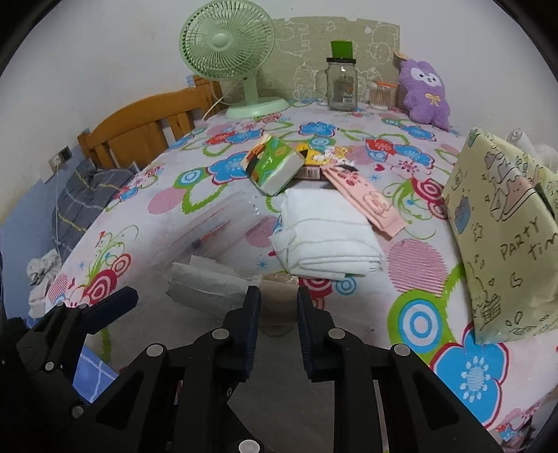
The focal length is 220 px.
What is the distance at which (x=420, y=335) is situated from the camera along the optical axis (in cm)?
10.7

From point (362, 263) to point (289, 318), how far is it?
62 mm

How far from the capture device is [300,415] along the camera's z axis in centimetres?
8.9

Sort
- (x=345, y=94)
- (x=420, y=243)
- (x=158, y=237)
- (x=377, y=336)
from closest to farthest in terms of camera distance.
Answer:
1. (x=377, y=336)
2. (x=420, y=243)
3. (x=158, y=237)
4. (x=345, y=94)

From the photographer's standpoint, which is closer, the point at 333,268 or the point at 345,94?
the point at 333,268

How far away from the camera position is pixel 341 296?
138 mm

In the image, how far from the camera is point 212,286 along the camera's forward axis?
0.12 m

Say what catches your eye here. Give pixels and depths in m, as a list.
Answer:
- purple plush toy [423,92]: 0.335 m
- green tissue pack [275,167]: 0.204 m
- folded white towel [326,235]: 0.141 m
- grey wrapped soft pack [209,284]: 0.122 m
- pink packet [362,202]: 0.168 m

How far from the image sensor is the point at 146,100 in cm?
57.1

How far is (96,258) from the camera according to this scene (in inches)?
7.64

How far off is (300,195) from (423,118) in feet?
1.49

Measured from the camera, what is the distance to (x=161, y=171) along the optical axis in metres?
0.31

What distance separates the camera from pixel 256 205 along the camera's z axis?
21.4 centimetres

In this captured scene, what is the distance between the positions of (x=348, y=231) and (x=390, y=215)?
0.06 m

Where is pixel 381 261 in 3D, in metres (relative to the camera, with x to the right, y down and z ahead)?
(0.080, 0.018, 0.152)

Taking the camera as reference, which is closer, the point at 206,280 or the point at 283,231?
the point at 206,280

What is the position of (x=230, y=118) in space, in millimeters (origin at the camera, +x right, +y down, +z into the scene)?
(-120, -306, 475)

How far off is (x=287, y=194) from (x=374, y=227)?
0.266 ft
